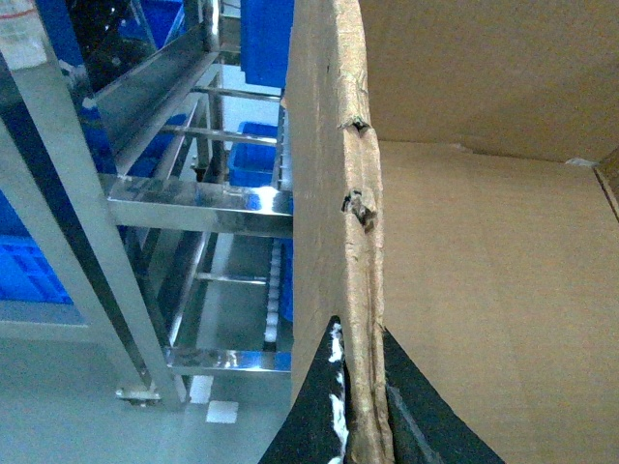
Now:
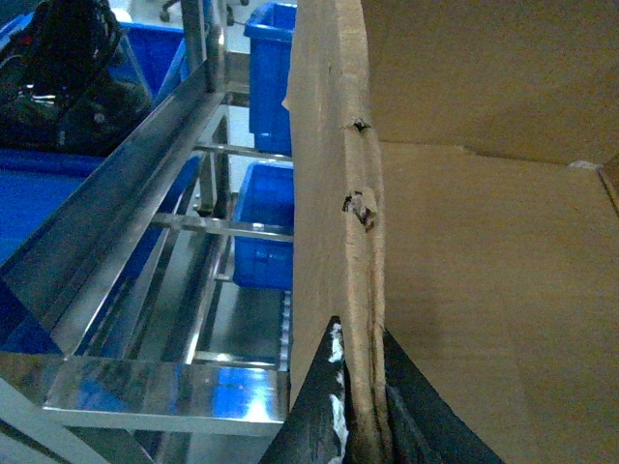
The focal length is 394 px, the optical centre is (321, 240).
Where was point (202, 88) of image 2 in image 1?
[197, 46]
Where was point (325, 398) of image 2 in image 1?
on the gripper
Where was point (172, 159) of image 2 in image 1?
[177, 90]
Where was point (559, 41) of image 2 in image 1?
out of view
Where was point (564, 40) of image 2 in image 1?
out of view
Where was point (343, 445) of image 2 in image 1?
on the gripper
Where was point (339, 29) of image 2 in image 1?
moved
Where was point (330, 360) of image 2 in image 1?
on the gripper
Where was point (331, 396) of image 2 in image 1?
on the gripper
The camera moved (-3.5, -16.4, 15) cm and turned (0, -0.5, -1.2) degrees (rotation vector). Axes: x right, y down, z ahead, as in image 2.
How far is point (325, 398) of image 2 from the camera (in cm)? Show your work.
In image 1: it moves with the camera, so can't triangulate
Estimated depth ≈ 6.8 cm
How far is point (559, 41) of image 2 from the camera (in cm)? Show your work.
In image 1: out of view, so can't triangulate
Estimated depth ≈ 26.5 cm
